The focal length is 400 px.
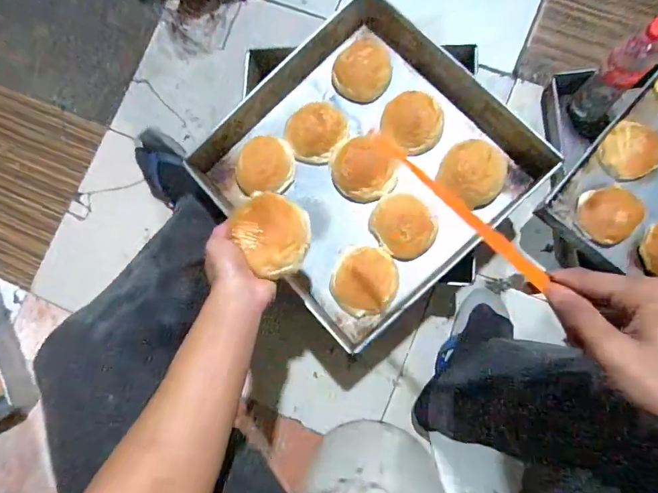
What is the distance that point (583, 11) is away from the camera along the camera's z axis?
29.55 inches

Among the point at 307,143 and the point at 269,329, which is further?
the point at 269,329

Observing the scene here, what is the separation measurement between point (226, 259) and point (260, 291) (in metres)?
0.050

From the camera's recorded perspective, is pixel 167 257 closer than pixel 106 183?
Yes

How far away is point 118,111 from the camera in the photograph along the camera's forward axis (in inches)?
37.10

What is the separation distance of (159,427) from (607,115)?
2.737 ft

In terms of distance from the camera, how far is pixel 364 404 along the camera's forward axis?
0.788 metres

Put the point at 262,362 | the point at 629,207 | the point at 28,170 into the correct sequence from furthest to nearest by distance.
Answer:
the point at 28,170, the point at 262,362, the point at 629,207

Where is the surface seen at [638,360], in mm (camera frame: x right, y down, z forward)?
(188, 69, 242)

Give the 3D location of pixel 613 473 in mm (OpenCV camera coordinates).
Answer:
(244, 195, 345)

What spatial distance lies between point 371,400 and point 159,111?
77.8cm

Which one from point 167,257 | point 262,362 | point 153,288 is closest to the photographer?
point 153,288

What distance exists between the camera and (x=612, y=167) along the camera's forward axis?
67.8cm

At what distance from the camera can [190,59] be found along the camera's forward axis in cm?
91.8

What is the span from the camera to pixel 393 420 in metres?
0.771

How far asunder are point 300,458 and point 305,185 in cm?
51.9

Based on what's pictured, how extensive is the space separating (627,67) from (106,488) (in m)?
0.908

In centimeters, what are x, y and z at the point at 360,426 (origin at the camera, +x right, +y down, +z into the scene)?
(5.4, 31.2, 70.3)

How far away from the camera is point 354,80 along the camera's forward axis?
661 millimetres

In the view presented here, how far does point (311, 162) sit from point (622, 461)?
539 millimetres

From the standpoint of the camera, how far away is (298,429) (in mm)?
791

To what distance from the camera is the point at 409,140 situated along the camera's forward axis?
24.88 inches
